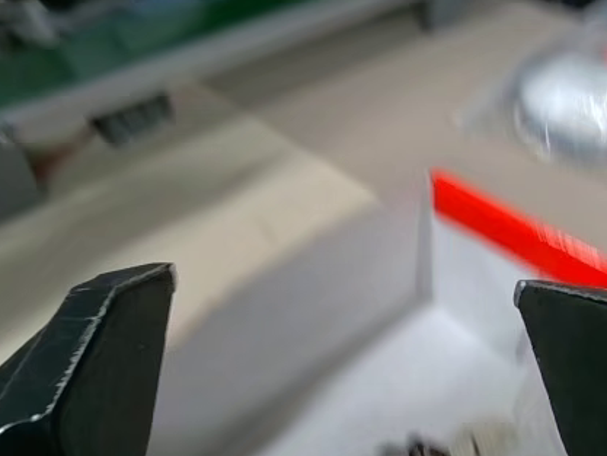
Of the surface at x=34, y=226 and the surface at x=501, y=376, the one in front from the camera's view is the surface at x=501, y=376.
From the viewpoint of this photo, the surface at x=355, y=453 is 0.247m away.
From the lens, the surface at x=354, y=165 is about 0.427m away.
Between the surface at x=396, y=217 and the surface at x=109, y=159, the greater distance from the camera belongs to the surface at x=109, y=159.
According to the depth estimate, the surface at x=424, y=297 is 0.304m from the camera.
